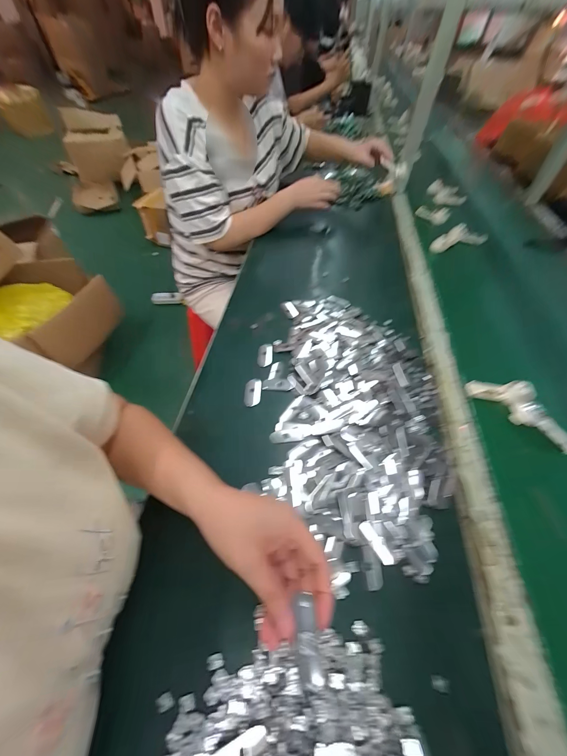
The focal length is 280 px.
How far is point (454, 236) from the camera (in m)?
0.772
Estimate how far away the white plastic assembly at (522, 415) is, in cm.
44.7
